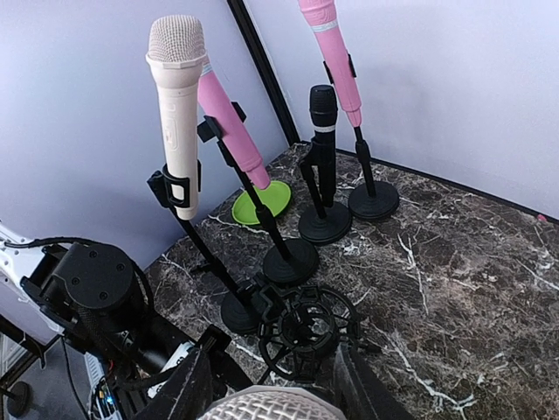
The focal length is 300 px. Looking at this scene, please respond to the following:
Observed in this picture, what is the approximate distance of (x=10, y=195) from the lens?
19.51 inches

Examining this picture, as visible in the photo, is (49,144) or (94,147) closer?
(49,144)

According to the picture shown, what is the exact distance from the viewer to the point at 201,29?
0.20 metres

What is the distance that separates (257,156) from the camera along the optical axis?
371 millimetres

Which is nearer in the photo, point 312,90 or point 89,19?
point 312,90

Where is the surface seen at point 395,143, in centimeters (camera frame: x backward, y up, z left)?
(-63.9, 15.4, -28.5)

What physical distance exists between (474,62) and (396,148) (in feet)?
0.97

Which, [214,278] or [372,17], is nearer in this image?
[372,17]

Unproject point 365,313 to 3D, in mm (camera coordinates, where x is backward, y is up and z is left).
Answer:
(-436, -161, -148)

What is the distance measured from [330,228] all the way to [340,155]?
0.893ft

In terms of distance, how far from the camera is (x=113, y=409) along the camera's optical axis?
437 millimetres

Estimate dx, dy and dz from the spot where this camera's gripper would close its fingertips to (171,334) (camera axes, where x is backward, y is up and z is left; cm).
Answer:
(-15.2, -6.0, 9.1)

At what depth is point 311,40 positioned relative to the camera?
0.61m

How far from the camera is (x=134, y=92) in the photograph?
0.62 meters

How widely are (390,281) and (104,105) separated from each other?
2.264 ft

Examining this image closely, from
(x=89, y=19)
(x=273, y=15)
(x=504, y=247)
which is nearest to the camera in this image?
(x=504, y=247)

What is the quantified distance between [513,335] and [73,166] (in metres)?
0.89

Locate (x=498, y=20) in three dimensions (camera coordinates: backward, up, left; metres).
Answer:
(-0.290, 0.279, -0.334)

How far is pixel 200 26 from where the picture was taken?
0.645 ft

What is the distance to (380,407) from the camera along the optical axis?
5.8cm

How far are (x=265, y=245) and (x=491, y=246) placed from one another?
44.3 cm

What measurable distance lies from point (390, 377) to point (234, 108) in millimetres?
410

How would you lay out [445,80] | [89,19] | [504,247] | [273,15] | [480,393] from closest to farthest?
[480,393], [504,247], [445,80], [89,19], [273,15]

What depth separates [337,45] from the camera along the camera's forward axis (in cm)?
34.4

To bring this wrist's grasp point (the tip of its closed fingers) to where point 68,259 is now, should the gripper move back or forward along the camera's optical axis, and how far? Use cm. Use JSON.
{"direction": "forward", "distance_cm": 10.4}

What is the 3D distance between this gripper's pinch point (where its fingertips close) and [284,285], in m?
0.44

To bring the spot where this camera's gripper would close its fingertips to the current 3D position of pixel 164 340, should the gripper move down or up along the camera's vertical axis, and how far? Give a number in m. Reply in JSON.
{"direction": "down", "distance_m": 0.065}
